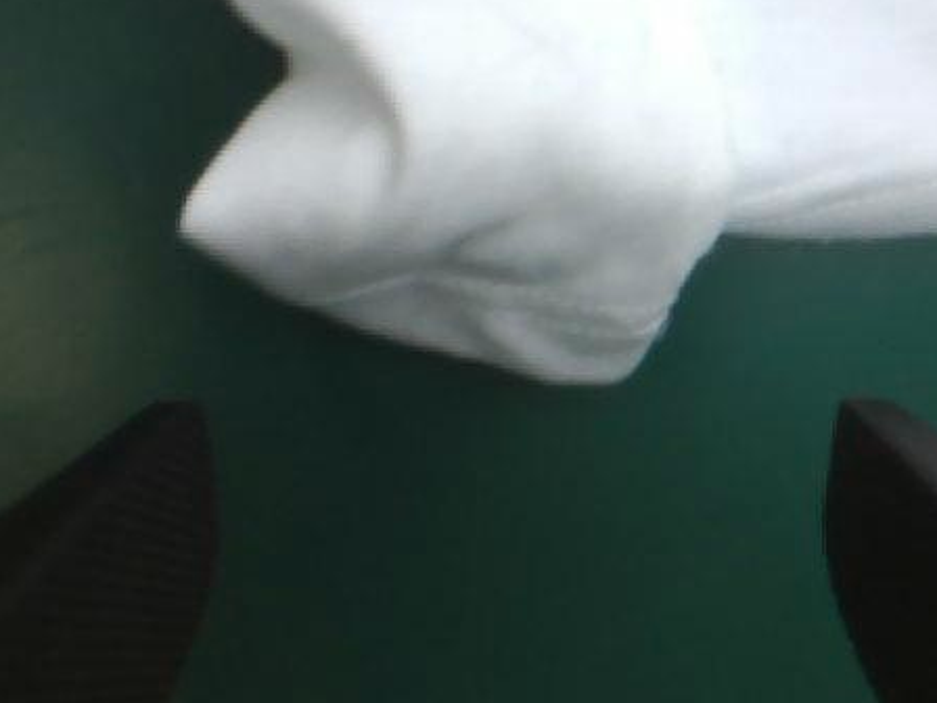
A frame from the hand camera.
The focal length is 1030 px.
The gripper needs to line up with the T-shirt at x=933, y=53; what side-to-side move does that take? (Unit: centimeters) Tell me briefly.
6.4 cm right, roughly.
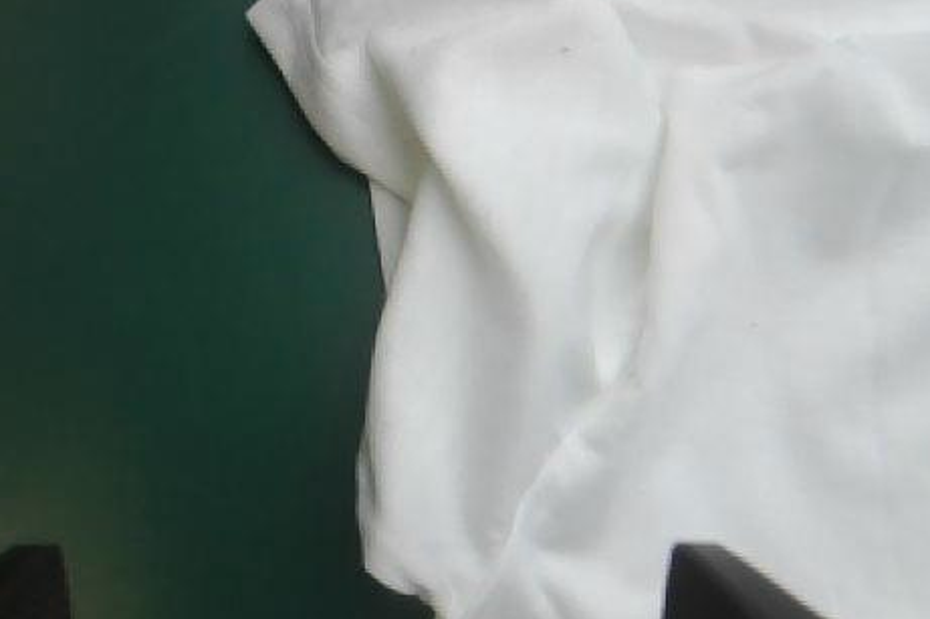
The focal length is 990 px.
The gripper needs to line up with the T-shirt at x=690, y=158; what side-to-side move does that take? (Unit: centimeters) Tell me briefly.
9.2 cm right, roughly.
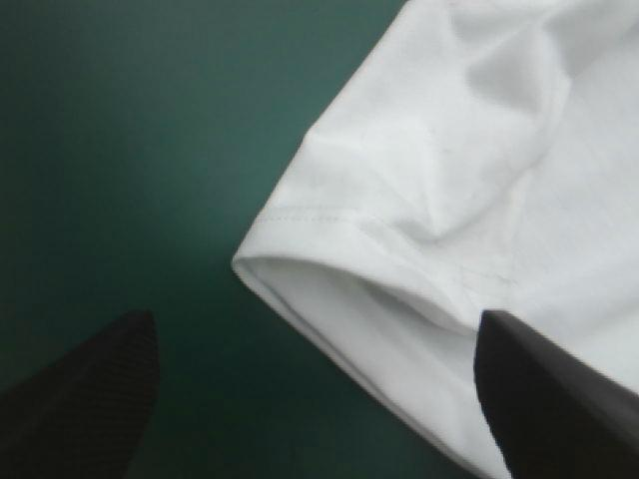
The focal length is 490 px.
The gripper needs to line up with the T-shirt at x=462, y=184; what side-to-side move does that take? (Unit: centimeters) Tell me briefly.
5.2 cm right, roughly.
